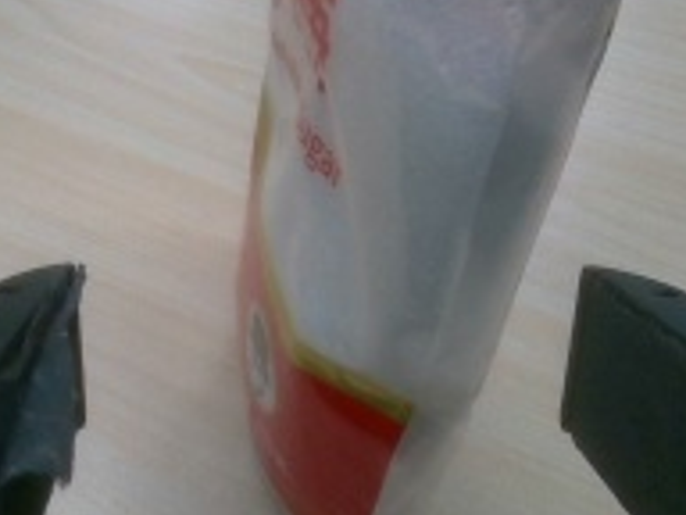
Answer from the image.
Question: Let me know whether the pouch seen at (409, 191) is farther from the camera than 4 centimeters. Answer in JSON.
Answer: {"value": true}

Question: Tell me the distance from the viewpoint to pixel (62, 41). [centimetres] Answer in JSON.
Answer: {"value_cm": 30.0}

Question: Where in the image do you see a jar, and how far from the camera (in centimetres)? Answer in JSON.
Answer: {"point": null, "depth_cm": null}

